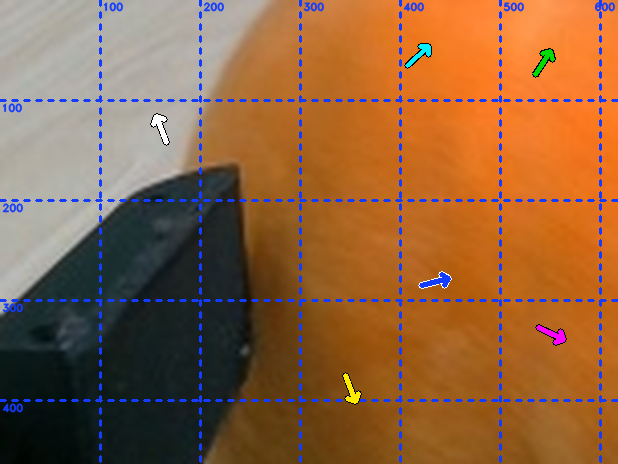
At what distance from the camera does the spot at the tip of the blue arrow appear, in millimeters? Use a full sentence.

The depth of the spot at the tip of the blue arrow is 79 millimeters.

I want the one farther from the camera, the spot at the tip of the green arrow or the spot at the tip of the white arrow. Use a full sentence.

Of the spot at the tip of the green arrow and the spot at the tip of the white arrow, the one with the larger depth is the spot at the tip of the white arrow.

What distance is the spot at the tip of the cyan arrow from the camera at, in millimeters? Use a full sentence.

The picture puts the spot at the tip of the cyan arrow at a depth of 97 millimeters.

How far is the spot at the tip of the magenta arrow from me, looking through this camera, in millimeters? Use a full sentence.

The camera's distance to the spot at the tip of the magenta arrow comes out to 80 millimeters.

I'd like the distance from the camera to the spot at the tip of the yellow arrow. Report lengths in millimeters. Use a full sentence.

The camera's distance to the spot at the tip of the yellow arrow comes out to 85 millimeters.

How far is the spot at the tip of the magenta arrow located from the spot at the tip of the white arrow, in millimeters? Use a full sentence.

Going straight from the spot at the tip of the magenta arrow to the spot at the tip of the white arrow covers 187 millimeters.

